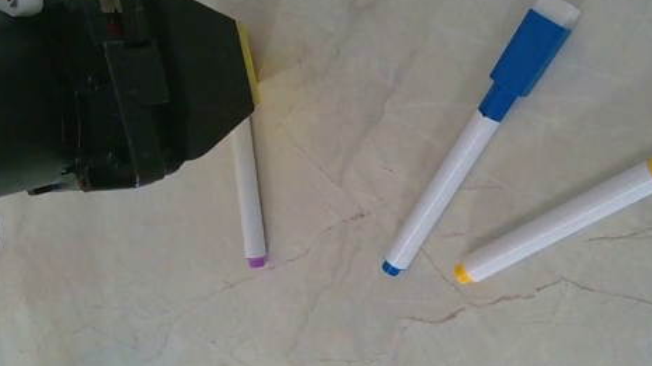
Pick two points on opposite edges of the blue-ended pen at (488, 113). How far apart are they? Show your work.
Actual size ≈ 11.2 cm
Edge pixels: (384, 269), (563, 1)
Apparent size = √((563 − 384)² + (269 − 1)²) = 322 px
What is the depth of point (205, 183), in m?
0.288
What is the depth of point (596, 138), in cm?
16.9
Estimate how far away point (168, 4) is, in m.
0.184
